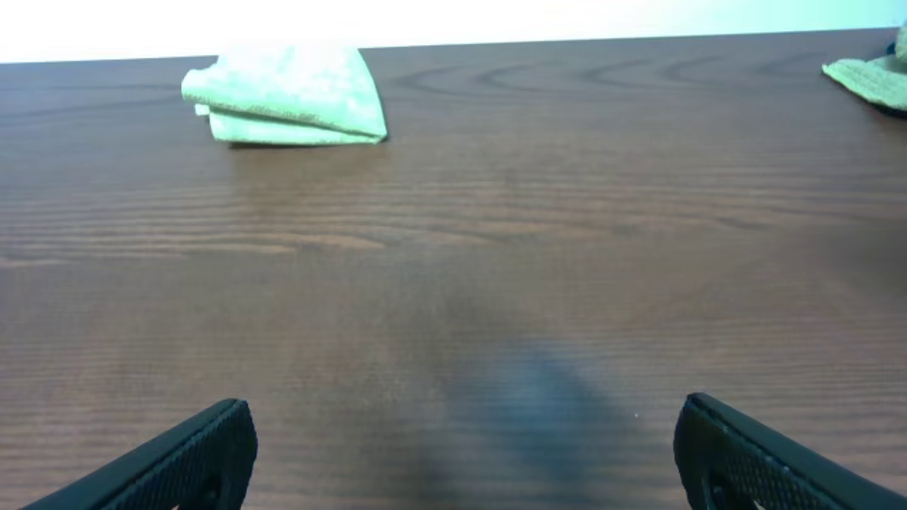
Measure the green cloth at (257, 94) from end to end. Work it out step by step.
Physical size ~ 15.2 cm
Opposite edges: (183, 94), (377, 94)
Size in pixels = 377 - 183 = 194 px
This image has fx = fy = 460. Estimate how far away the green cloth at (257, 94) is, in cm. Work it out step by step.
Depth = focal length * physical size / size in pixels = 460 * 15.2 / 194 = 36.0 cm
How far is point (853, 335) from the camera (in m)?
0.26
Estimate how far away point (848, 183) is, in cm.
36.0
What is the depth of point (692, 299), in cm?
28.3
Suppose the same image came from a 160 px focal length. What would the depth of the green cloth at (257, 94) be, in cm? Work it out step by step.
Depth = focal length * physical size / size in pixels = 160 * 15.2 / 194 = 12.5 cm
